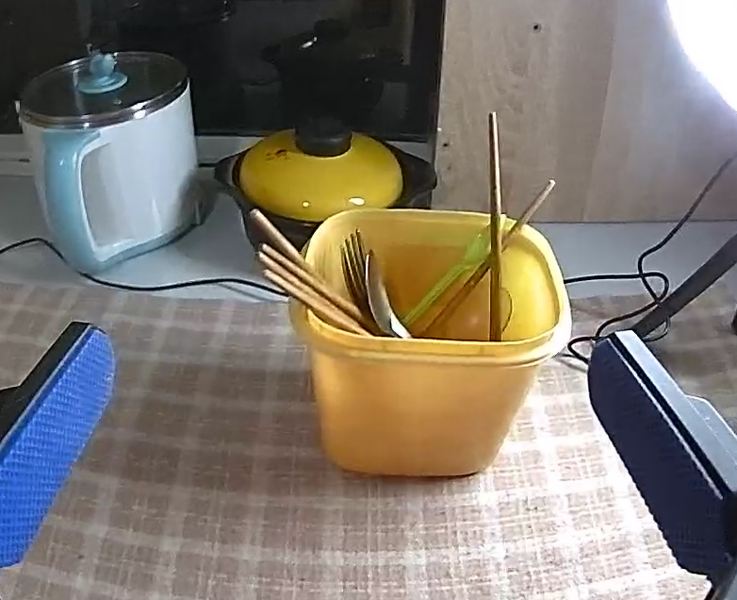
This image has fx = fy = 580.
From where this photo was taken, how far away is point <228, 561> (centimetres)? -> roughly 31.4 centimetres
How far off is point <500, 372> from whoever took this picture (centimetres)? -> roughly 28.1 centimetres
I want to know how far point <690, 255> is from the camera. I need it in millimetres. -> roughly 557 millimetres
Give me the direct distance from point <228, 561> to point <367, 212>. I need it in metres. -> roughly 0.227 metres
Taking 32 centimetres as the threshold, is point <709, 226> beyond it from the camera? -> yes
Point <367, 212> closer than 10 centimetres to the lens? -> no
